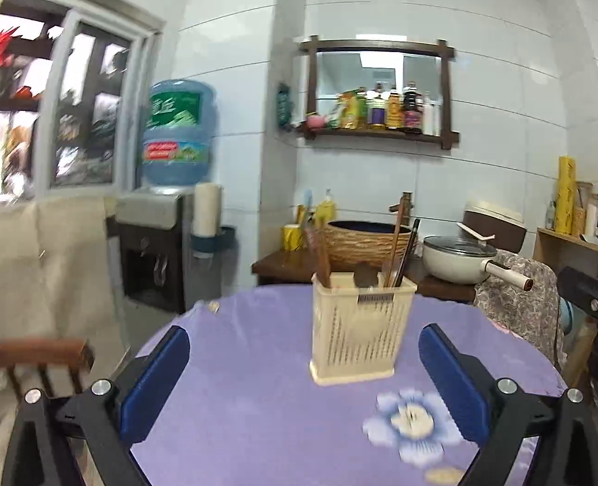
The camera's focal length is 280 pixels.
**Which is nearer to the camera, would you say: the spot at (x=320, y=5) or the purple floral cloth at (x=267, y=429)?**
Closer: the purple floral cloth at (x=267, y=429)

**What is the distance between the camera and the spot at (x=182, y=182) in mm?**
Approximately 922mm.

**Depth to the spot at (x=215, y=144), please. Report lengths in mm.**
1037mm.

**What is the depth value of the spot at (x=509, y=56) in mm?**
It's roughly 916mm from the lens.

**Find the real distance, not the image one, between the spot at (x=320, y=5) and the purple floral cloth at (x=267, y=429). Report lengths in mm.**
I'd say 1775mm.

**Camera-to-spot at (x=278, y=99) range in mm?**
It's roughly 1046mm from the lens.

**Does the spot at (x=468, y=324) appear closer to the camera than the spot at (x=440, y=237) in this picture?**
Yes.

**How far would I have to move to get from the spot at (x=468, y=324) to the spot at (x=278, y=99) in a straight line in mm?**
1029mm

